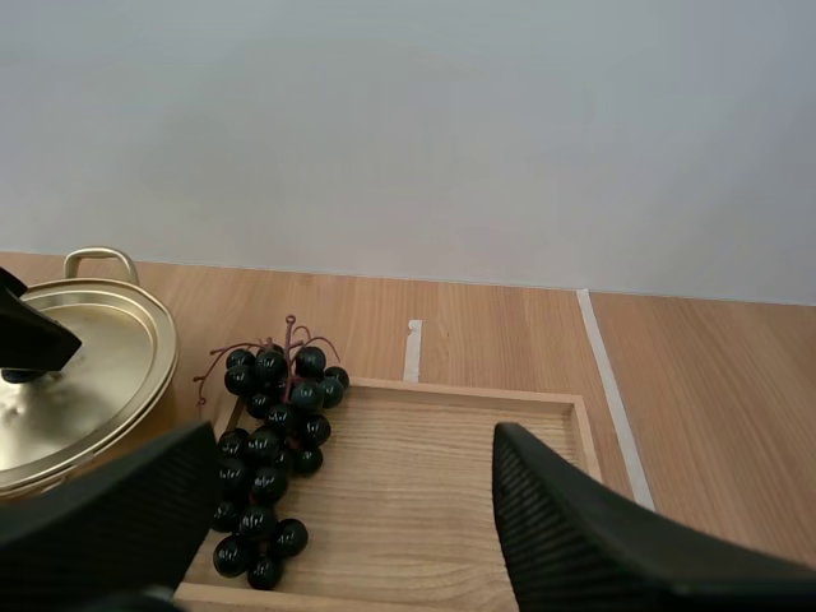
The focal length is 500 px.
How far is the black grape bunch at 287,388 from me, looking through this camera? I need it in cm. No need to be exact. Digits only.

33

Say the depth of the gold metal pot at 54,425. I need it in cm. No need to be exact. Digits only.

28

